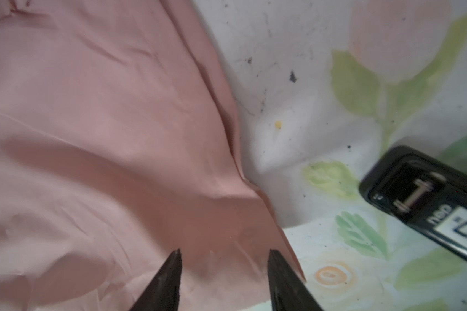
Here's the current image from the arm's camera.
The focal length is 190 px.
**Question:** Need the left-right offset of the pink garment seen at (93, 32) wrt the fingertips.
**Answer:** 76 mm left

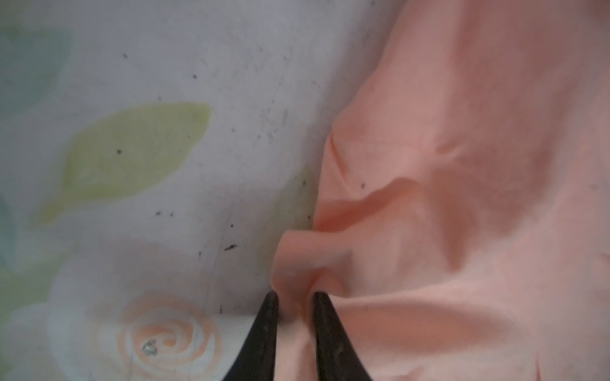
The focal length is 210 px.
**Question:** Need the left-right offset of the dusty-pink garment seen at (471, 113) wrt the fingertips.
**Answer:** 66 mm right

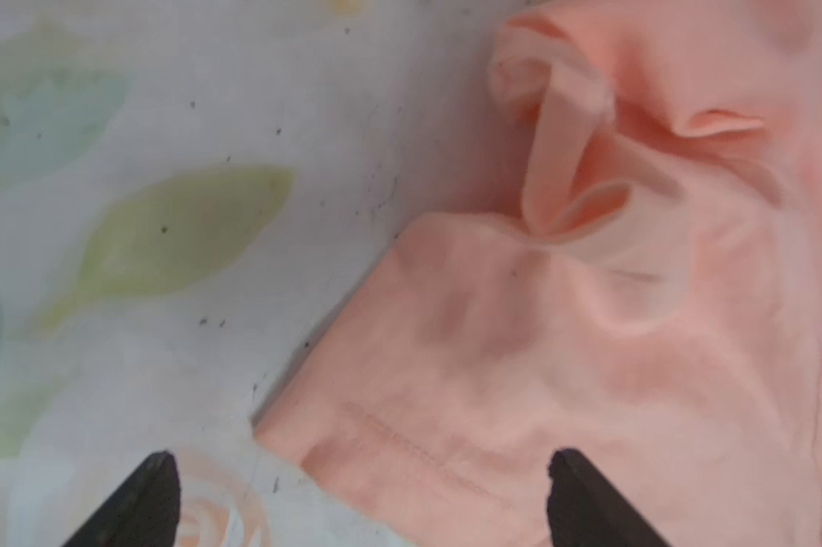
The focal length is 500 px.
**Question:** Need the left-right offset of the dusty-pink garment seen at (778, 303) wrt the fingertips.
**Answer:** 125 mm right

